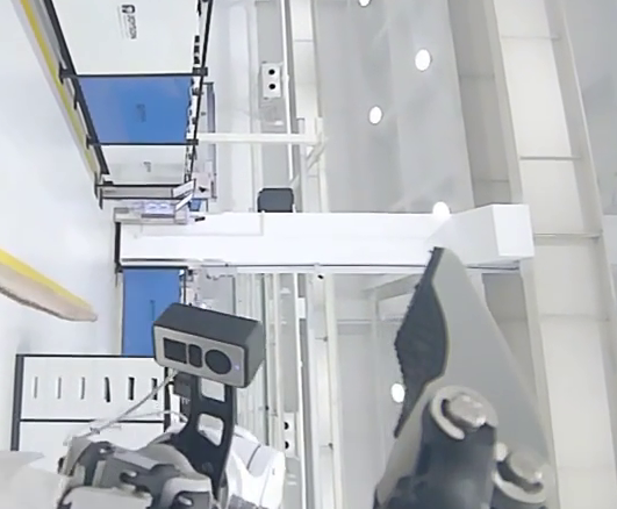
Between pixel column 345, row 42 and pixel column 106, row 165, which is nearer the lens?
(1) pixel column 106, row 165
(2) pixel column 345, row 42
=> 1
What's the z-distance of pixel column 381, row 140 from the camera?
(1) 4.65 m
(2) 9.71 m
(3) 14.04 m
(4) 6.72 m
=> 4
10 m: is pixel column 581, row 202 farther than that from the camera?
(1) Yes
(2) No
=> 2
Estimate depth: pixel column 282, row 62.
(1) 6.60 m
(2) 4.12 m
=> 1
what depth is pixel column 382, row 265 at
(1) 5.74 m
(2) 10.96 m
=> 1
